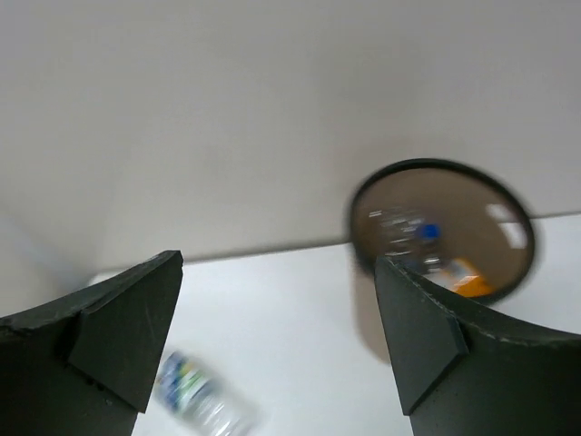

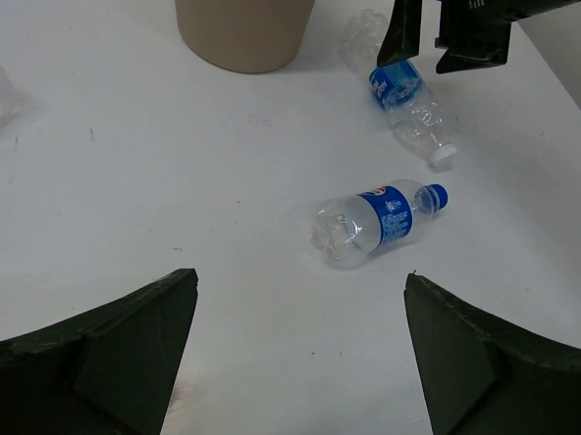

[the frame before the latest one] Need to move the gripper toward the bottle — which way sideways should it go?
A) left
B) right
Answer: A)
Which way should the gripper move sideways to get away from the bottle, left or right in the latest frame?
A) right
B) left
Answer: B)
